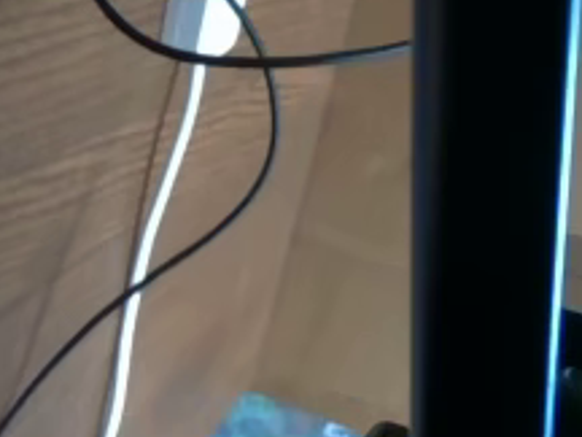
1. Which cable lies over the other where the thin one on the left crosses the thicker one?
The thin black cable crosses over the thicker white cable.
2. Tell me how far into the scene the surface at 103,147 sits, measured from the camera.
About 497 mm.
3. Which is nearer to us in this shot, the surface at 63,330 or the surface at 362,400?
The surface at 63,330.
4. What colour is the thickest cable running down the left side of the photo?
The thickest cable on the left is white.
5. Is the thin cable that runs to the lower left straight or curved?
Curved
6. Where along the depth axis is the surface at 82,190, counting from the camera?
About 492 mm.
7. How far does the camera sit from the spot near 502,106?
About 52 mm.
